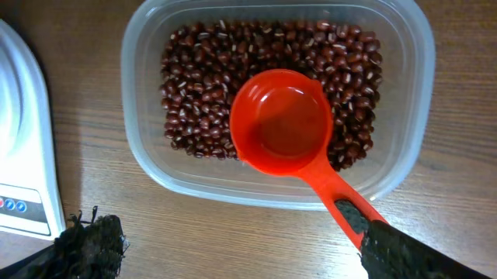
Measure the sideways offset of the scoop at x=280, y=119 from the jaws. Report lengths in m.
Right by 0.021 m.
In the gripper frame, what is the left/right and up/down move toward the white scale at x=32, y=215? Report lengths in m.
Left by 0.218 m, down by 0.105 m.
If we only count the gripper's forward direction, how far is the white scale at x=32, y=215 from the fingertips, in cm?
Approx. 12.4 cm.
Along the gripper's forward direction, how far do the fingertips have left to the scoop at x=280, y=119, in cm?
Approx. 7.4 cm.
